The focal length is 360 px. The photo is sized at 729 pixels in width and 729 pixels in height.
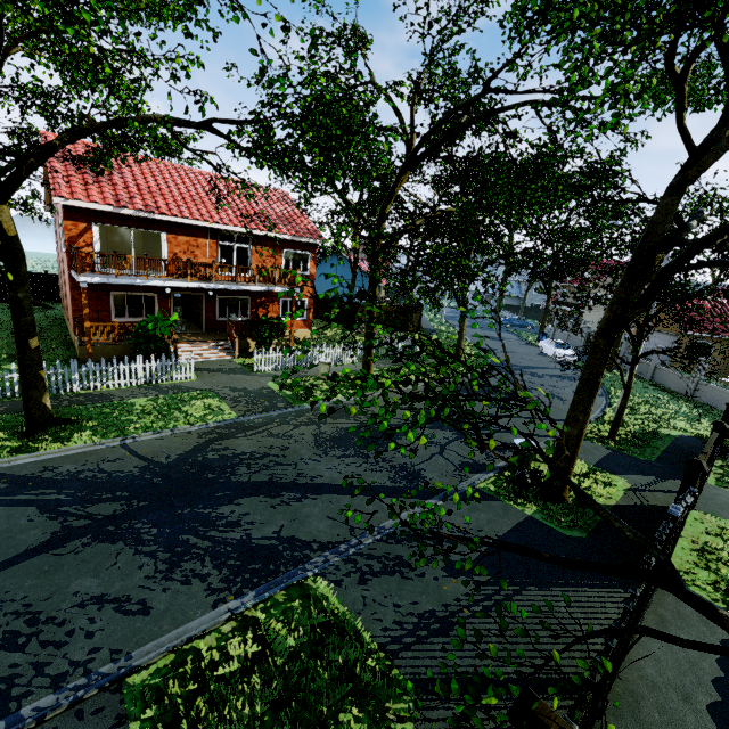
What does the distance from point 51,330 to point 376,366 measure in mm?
17855

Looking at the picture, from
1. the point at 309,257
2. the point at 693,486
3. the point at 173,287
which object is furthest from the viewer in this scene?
the point at 309,257

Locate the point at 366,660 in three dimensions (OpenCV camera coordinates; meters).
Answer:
(0.02, 4.32, 5.33)

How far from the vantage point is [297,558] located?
7125 millimetres

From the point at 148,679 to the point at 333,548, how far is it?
3479 mm

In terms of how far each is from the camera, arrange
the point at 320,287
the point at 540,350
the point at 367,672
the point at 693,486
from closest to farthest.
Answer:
the point at 367,672 → the point at 693,486 → the point at 540,350 → the point at 320,287

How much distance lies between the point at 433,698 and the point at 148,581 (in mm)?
4891

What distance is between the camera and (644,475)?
38.8 feet

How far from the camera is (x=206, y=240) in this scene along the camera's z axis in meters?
19.6

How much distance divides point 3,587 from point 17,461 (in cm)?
444

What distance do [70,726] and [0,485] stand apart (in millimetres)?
6227

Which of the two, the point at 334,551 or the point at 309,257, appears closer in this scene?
the point at 334,551

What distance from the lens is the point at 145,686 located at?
4781 mm

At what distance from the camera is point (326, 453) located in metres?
11.1

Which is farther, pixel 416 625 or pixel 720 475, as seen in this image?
pixel 720 475

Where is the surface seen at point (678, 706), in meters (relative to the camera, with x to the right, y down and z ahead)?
(4.40, 4.80, 5.11)

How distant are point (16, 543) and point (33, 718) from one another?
3532mm

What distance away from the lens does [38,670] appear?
15.8 feet

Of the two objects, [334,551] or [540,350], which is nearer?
[334,551]

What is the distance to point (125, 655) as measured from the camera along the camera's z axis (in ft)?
16.8

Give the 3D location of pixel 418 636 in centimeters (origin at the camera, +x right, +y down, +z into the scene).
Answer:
(85, 429, 575)

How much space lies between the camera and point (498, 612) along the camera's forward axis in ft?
5.80

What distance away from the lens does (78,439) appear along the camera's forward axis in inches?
407
